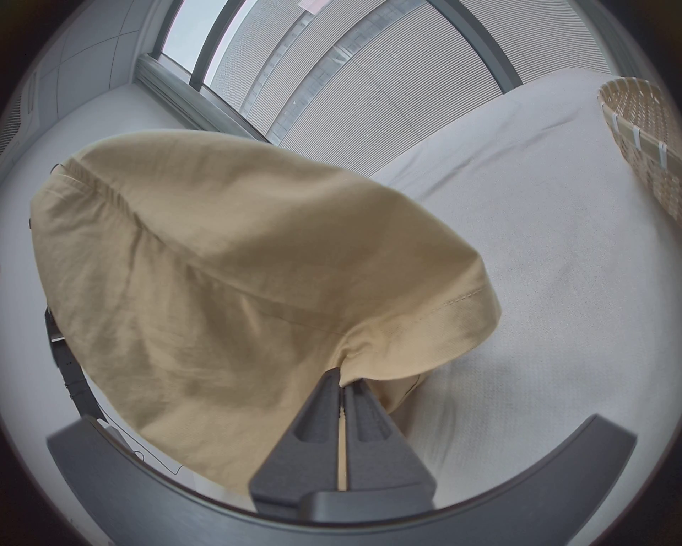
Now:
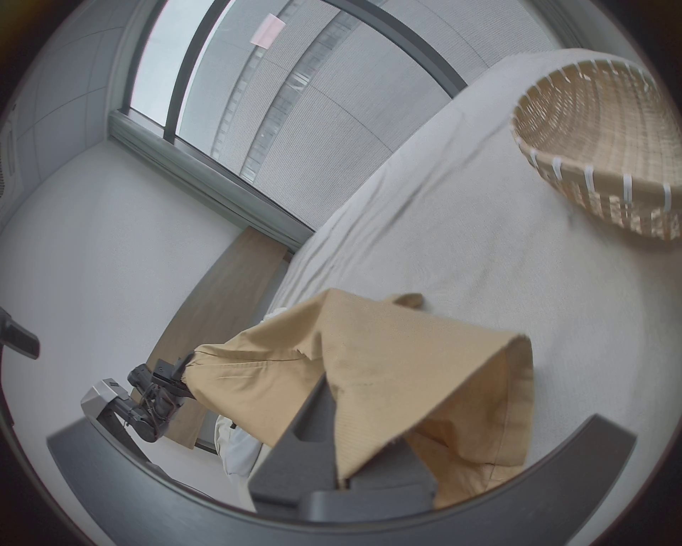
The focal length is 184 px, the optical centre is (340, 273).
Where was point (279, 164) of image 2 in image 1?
[306, 133]
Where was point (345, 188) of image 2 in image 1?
[372, 169]
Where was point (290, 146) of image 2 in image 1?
[321, 116]
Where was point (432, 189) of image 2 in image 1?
[483, 168]
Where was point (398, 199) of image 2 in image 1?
[437, 177]
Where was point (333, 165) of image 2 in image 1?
[364, 143]
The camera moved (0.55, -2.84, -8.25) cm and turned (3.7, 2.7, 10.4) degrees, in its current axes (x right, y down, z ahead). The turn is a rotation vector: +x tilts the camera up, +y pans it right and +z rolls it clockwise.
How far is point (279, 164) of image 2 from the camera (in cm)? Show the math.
In image 1: (306, 133)
Lens distortion: too large to triangulate
Depth by eye ≈ 119.8 cm
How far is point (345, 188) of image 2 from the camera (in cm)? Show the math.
In image 1: (372, 169)
Lens distortion: too large to triangulate
Depth by eye ≈ 121.6 cm
